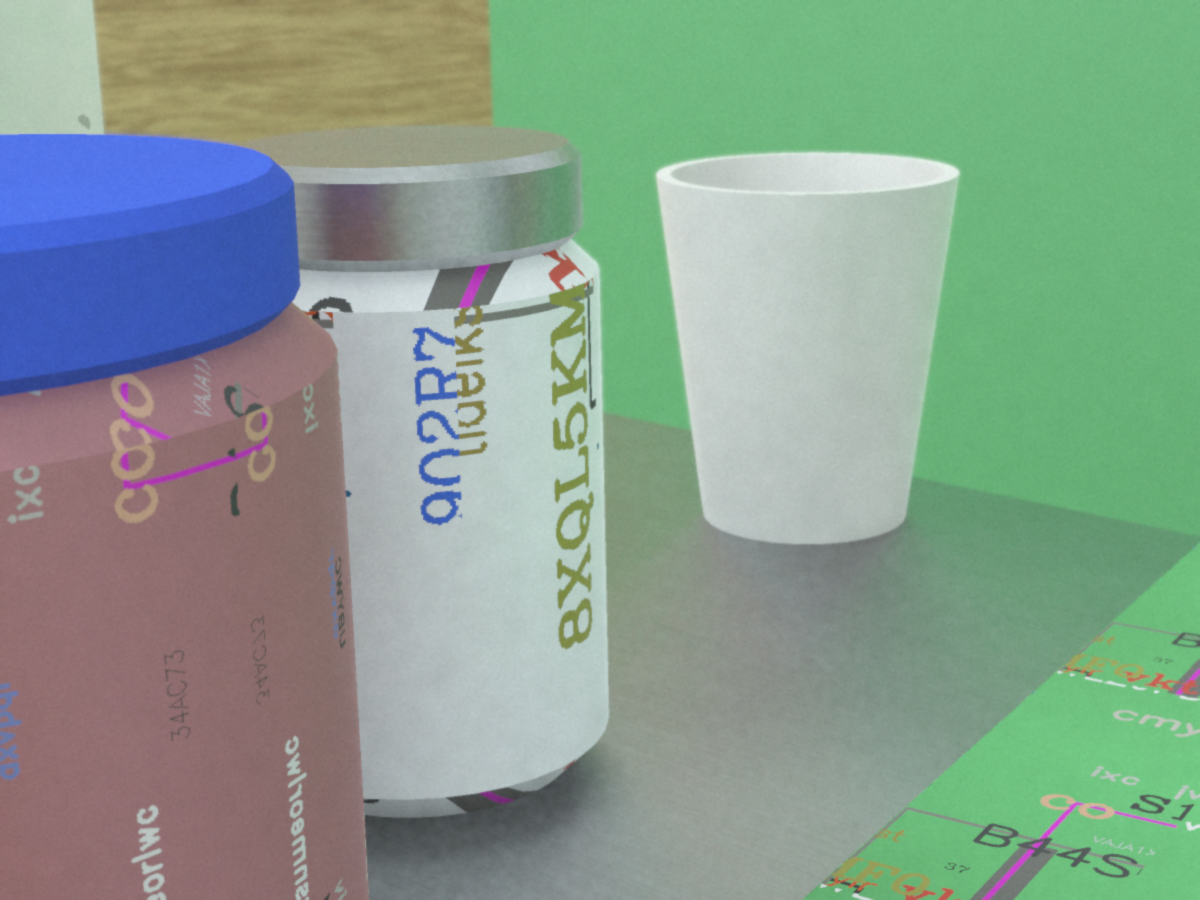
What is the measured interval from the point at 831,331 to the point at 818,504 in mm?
40

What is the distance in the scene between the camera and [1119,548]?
429mm

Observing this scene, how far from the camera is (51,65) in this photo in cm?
29.2

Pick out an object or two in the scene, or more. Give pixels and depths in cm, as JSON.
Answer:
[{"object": "jar", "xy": [462, 450], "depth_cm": 29.0}]

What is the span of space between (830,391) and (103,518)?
0.26 m

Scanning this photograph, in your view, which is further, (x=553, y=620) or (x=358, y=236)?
(x=553, y=620)

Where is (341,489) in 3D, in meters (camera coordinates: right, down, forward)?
(-0.028, 0.004, 0.211)

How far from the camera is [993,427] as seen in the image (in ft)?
2.87

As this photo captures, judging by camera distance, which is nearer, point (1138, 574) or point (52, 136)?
point (52, 136)

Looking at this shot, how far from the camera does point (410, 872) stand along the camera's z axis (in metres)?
0.29

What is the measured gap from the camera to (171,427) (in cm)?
17.9

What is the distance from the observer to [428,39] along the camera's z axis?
328.5 cm

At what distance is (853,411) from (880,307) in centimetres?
2.3

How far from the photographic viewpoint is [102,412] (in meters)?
0.18

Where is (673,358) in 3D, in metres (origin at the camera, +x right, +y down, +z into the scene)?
(0.037, -0.046, 0.993)

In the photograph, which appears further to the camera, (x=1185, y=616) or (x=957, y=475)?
(x=957, y=475)

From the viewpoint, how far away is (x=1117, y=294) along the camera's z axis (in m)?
0.82

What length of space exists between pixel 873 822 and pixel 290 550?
141 mm
